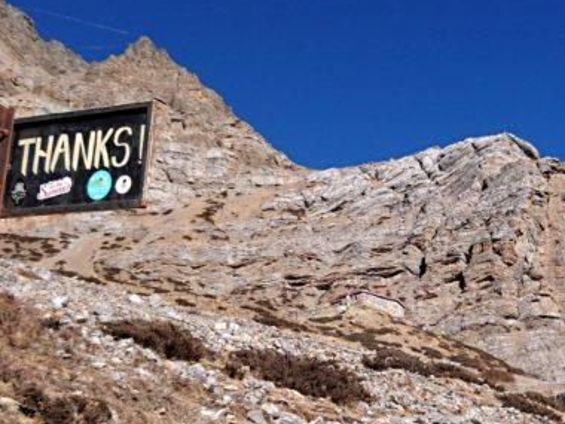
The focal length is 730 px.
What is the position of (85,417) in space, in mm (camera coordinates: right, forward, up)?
(-3049, 12585, -3353)

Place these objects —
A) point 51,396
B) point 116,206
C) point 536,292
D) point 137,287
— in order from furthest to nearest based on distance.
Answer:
1. point 536,292
2. point 137,287
3. point 51,396
4. point 116,206

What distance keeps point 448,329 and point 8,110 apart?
209 ft

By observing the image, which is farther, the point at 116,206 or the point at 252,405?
the point at 252,405

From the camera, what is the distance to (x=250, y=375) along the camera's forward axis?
18801mm

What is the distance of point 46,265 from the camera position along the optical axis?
7992cm

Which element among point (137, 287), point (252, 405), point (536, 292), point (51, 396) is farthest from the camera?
point (536, 292)

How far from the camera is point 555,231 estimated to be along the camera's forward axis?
245ft

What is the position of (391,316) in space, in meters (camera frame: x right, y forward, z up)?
(9.94, 65.37, -9.46)

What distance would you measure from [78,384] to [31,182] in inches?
346

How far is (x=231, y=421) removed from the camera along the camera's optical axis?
15226 mm

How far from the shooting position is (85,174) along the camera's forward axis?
19.9ft

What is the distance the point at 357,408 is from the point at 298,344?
8.77 metres

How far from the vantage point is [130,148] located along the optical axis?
5845mm

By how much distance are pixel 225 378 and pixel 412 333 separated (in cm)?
4220

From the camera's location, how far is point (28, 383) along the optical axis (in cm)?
1325

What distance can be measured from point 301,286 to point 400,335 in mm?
21927

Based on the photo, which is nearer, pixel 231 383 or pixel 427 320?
pixel 231 383

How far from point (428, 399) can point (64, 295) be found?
11.2m

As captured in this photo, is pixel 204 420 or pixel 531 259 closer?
pixel 204 420

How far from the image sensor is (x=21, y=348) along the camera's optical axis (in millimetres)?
16029

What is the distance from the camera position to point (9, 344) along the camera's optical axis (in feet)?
52.4

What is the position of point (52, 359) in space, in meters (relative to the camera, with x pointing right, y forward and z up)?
(-4.35, 15.66, -2.98)
